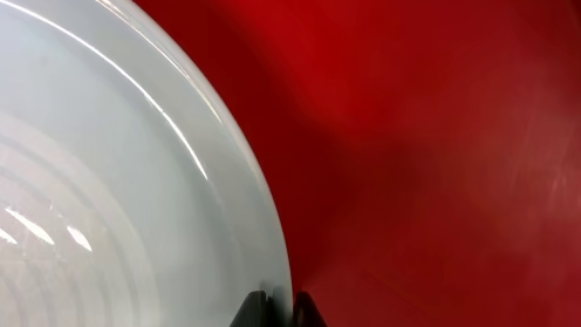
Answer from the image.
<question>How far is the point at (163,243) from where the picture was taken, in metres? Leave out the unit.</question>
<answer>0.091</answer>
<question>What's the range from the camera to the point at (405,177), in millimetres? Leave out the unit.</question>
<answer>102</answer>
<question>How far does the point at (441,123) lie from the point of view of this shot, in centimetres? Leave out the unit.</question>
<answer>10.0</answer>
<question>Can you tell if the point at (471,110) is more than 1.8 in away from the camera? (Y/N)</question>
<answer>Y</answer>
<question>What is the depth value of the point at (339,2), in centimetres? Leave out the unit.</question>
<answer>9.2</answer>
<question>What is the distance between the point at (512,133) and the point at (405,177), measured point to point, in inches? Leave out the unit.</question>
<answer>1.2</answer>
